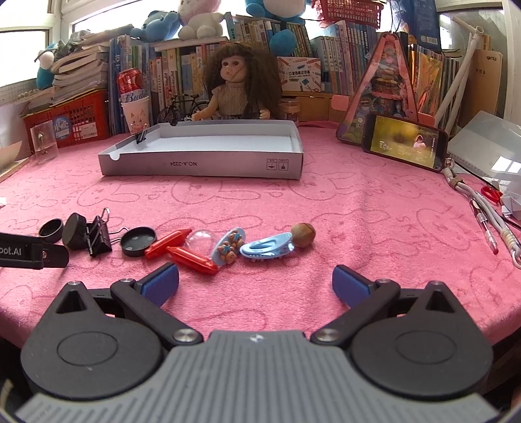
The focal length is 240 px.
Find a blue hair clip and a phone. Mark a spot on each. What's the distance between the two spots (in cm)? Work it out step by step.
Blue hair clip: pixel (274, 247), depth: about 17.4 cm
Phone: pixel (397, 138), depth: about 38.7 cm
Offset in the image plane: about 29.3 cm
Depth offset = 38.7 - 17.4 = 21.3 cm
Straight-line distance = sqrt(offset in the image plane^2 + depth offset^2) = sqrt(29.3^2 + 21.3^2) = 36.2 cm
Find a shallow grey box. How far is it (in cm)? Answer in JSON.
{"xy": [270, 144], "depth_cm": 43.9}
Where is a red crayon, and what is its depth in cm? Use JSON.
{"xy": [176, 238], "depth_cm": 18.9}
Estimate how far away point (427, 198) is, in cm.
26.6
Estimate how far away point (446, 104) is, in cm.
48.0
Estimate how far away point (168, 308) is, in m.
0.14
